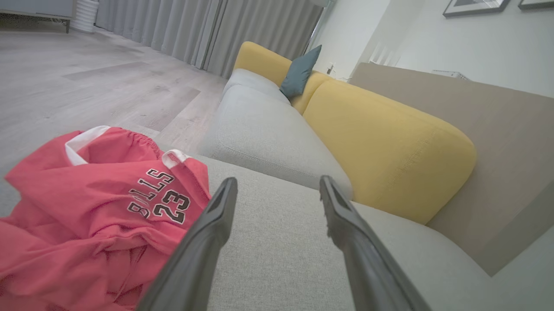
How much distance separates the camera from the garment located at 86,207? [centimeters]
15.7 centimeters.
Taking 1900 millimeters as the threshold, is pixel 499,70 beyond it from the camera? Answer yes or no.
No.
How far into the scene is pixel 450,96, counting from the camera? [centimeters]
94.5 centimeters.
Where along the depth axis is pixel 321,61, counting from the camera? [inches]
103.2 inches.
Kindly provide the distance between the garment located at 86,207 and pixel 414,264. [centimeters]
53.5 centimeters.
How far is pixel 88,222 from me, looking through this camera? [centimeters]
15.8 centimeters.
